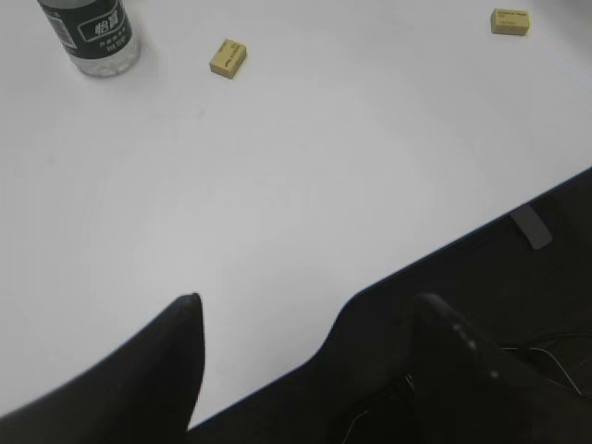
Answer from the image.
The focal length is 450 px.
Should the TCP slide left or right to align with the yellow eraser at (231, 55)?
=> Confirmed: left.
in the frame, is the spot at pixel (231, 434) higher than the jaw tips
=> No.
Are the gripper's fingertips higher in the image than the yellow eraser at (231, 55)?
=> No.
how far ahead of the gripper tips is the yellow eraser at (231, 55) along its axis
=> That'd be 32.6 centimeters.
